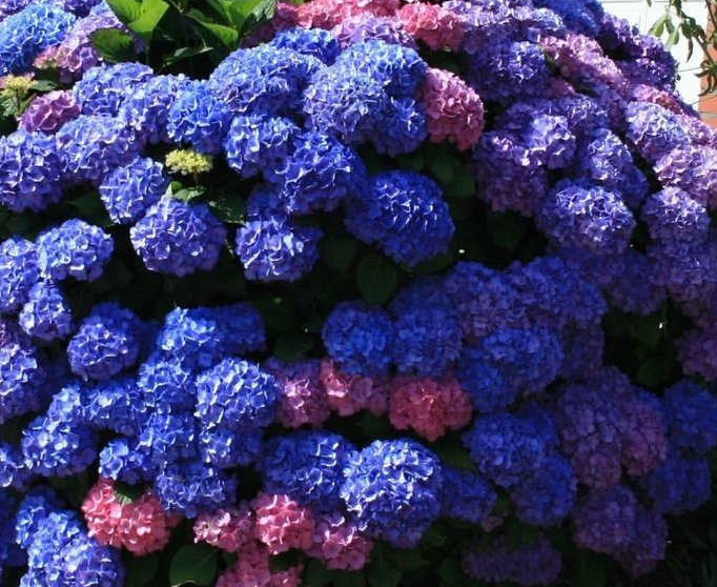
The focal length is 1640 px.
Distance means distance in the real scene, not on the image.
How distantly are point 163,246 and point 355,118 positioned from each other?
2.03 feet

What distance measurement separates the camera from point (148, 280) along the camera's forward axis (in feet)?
15.1

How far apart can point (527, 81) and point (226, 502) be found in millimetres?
1517

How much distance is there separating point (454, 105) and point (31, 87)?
1239 mm

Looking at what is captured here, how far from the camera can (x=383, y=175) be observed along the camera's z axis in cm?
444

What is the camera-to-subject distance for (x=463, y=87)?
4580mm

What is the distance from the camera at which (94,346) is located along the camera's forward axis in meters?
4.34

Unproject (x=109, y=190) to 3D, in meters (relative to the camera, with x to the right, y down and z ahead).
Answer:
(-0.67, -0.28, 4.38)

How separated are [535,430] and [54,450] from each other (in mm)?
1305

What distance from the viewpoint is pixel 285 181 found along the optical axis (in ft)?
14.2

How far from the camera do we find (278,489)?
170 inches

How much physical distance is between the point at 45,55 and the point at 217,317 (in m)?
1.01

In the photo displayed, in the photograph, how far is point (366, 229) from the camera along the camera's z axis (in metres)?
4.37

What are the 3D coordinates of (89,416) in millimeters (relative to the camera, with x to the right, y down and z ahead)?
(-715, 326, 4347)

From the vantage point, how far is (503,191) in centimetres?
465

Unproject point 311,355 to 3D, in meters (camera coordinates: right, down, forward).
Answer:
(-0.13, 0.17, 4.50)

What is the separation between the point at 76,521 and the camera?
176 inches

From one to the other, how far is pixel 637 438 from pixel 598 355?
0.26m
